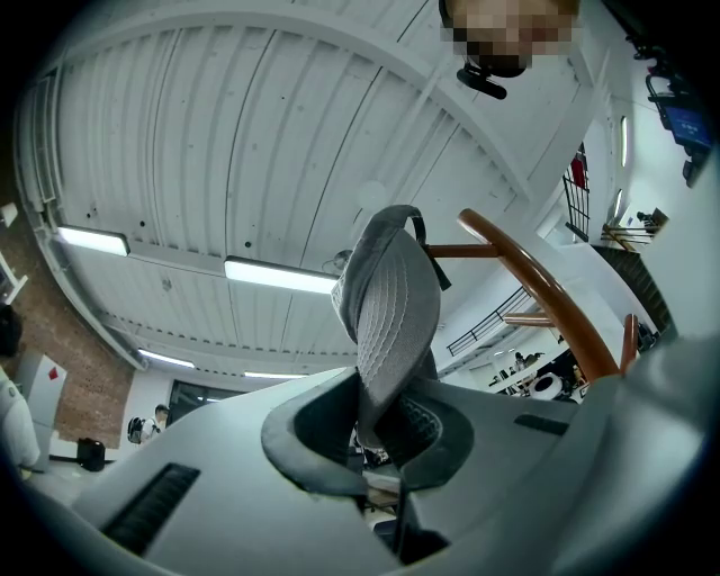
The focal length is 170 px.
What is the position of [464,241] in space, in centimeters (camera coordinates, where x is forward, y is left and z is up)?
(183.3, -128.1, 54.9)

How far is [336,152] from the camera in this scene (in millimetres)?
1026

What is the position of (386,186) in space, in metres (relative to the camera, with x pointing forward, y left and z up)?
(1.260, -0.230, 0.819)

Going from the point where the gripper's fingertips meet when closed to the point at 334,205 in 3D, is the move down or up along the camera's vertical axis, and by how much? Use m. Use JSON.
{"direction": "up", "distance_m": 0.718}

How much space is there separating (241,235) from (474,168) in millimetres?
2214

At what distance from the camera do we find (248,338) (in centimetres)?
241.0

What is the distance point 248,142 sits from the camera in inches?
32.90

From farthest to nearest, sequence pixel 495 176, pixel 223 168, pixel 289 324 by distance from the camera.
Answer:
pixel 289 324
pixel 495 176
pixel 223 168

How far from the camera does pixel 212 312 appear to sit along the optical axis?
186.4 cm

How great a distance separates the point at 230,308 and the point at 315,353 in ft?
5.97

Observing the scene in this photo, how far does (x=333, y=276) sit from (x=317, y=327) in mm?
1379

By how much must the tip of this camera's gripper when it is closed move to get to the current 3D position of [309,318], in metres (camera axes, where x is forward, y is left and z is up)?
(2.209, 0.686, -0.403)

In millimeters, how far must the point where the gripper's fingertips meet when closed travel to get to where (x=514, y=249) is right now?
216

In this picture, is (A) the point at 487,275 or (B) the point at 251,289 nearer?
(B) the point at 251,289

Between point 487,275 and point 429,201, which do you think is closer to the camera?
point 429,201

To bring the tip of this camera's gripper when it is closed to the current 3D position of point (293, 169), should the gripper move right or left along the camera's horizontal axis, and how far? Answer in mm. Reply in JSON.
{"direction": "left", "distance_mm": 481}

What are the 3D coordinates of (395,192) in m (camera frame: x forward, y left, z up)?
(1.312, -0.314, 0.790)

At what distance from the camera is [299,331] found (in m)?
2.50

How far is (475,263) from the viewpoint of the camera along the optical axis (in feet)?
7.06

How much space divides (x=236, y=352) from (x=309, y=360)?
4.502ft

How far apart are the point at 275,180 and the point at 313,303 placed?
56.37 inches

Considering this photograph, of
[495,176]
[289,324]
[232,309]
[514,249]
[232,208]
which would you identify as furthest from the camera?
[289,324]

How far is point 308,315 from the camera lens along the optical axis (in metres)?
2.26

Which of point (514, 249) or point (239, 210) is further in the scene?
point (239, 210)

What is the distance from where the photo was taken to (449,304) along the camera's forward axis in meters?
2.83

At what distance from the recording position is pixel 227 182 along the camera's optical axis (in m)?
0.98

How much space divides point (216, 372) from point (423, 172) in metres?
5.52
